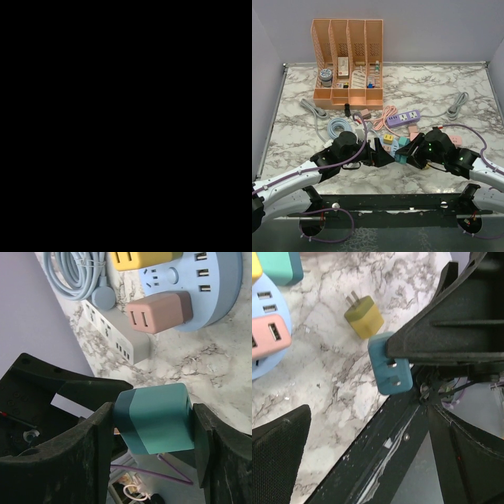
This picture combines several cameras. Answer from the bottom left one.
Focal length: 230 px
1. How far is the plug at [154, 419] from where the picture was taken, in centimetres?
12.9 centimetres
2. I'd like the distance from the camera to pixel [173, 276]. (Unit: centimetres)
20.1 centimetres
3. What's the straight distance from pixel [173, 276] over to the plug at [154, 419], in centimetres?
13.8 centimetres
4. How far away from the viewer does pixel [147, 350] sit, in centimetres?
36.2 centimetres
5. Camera distance of pixel [139, 303], in centimetres?
19.1 centimetres
6. Which has the lower depth value, pixel [136, 292] or pixel [164, 411]?
Pixel [164, 411]
7. Pixel [26, 365] — depth, in centimetres?
24.4 centimetres
